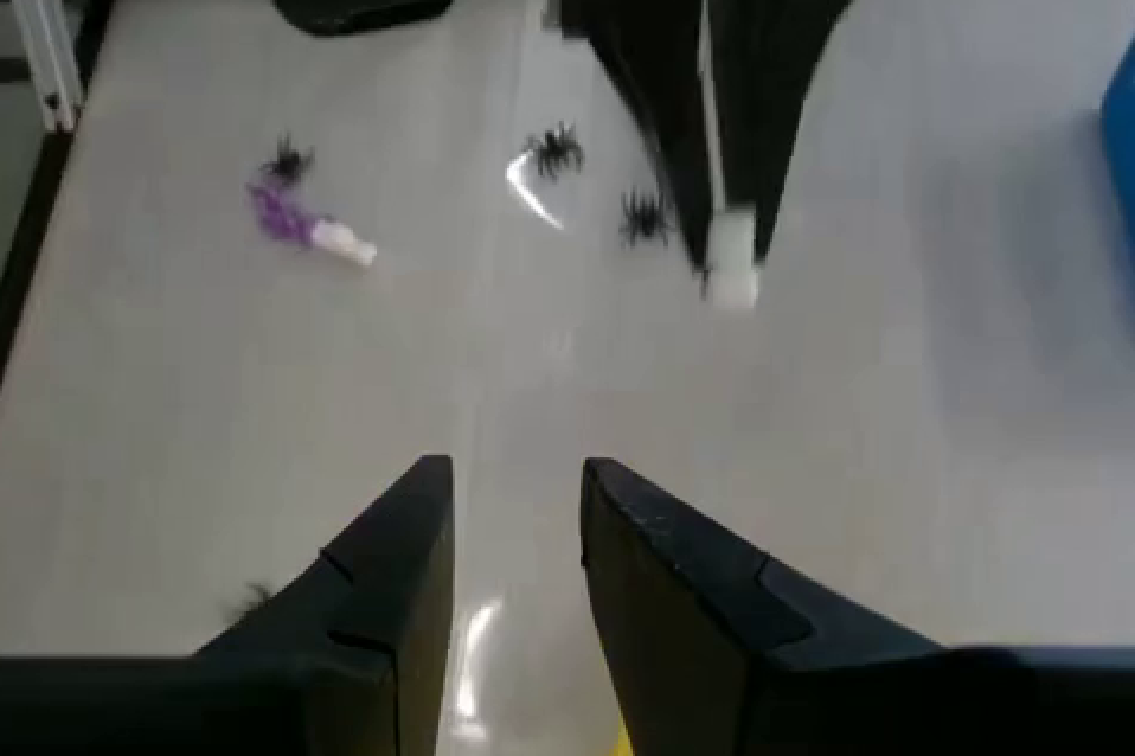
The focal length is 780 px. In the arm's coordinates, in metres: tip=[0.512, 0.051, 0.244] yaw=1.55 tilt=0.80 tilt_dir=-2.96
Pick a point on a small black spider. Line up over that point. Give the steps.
Small black spider: pixel (553, 145)
Where the gripper would land: (603, 639)
Offset right in the image ≈ -0.010 m
Offset up in the image ≈ 0.245 m
Image right, in the arm's axes = (cos(yaw), sin(yaw)) = (cos(1.55), sin(1.55)) = (0.021, 1.000)
Image up, in the arm's axes = (-sin(yaw), cos(yaw)) = (-1.000, 0.021)
Move = offset right × image right + offset up × image up = -0.010 × (0.021, 1.000) + 0.245 × (-1.000, 0.021) = (-0.245, -0.005) m
Goal = tip + move = (0.512, 0.051) + (-0.245, -0.005) = (0.267, 0.046) m
Length of the move = √((-0.245)² + (-0.005)²) = 0.245 m
Lined up before the move (within 0.02 m)? 0.245 ≥ 0.02, so no
